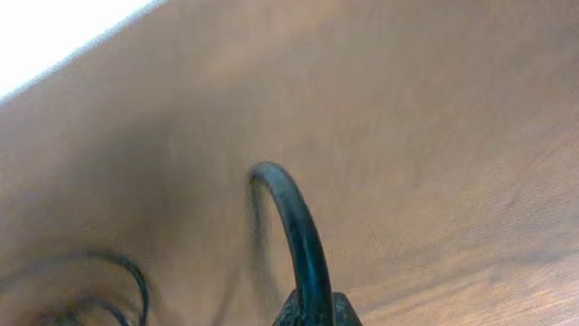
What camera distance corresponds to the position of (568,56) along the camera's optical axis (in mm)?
301

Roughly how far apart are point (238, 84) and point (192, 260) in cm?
17.8

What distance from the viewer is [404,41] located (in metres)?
0.359

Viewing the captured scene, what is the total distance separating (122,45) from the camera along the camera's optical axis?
1.647ft

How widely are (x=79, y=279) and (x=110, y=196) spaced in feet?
0.306

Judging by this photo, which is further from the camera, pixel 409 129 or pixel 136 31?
pixel 136 31

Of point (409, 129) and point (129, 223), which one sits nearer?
point (409, 129)

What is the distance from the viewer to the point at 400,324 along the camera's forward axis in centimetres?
31.5

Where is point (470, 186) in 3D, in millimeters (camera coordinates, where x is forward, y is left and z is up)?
(312, -142, -18)

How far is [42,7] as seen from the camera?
0.479 m

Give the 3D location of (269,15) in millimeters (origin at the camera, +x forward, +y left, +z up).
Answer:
(423, 20, 149)

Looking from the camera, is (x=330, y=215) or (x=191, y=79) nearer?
(x=330, y=215)

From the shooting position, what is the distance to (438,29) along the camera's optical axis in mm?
348

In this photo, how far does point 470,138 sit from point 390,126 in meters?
0.066

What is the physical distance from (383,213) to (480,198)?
77 millimetres

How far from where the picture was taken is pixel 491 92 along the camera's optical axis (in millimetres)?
319

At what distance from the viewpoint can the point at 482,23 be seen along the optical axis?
33.3cm

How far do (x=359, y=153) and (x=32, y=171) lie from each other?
1.337ft

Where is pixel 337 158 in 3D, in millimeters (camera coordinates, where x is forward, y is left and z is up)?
(363, -43, 4)

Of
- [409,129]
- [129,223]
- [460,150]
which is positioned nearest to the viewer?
[460,150]

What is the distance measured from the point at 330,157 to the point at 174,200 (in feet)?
0.552

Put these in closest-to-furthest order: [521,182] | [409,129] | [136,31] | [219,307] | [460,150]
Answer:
[521,182] → [460,150] → [409,129] → [219,307] → [136,31]

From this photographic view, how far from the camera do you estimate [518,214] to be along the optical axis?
29.4 cm
